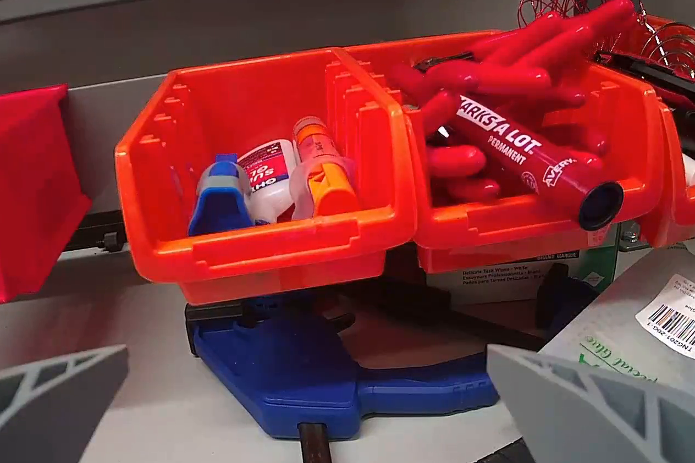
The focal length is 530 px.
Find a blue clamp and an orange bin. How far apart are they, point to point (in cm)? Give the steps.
Blue clamp: at (279, 356), depth ≈ 27.8 cm
Orange bin: at (274, 95), depth ≈ 32.1 cm
Difference across the image ≈ 14.6 cm
Depth difference = 32.1 - 27.8 = 4.3 cm
Total distance = √(difference across the image² + depth difference²) = √(14.6² + 4.3²) = 15.2 cm
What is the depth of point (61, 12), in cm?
32.7
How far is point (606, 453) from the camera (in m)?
0.07
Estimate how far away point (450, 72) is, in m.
0.25
